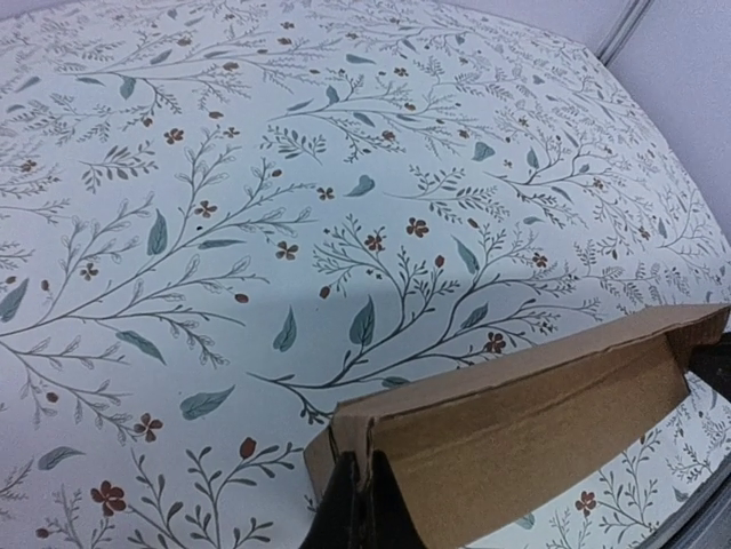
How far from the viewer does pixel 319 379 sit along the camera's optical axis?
0.678 ft

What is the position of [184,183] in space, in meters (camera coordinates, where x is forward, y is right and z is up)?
(0.247, -0.123, 0.059)

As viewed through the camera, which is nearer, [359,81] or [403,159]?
[403,159]

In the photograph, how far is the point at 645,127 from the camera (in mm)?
497

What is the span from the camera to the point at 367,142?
303mm

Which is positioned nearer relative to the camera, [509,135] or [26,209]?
[26,209]

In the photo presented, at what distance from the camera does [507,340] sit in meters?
0.245

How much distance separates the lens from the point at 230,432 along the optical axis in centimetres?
18.1

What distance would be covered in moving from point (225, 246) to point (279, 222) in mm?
39

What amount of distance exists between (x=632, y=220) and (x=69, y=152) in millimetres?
537

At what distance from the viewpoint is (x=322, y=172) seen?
0.278m

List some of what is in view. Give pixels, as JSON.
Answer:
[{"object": "box", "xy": [538, 423]}]

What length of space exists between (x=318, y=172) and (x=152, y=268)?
0.134 metres

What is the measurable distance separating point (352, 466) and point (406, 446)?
0.120 feet

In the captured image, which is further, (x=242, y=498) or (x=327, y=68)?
(x=327, y=68)

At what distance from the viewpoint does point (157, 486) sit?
0.158 metres

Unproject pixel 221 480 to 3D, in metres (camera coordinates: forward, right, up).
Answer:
(0.168, -0.071, -0.107)

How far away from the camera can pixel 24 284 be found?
0.606 ft
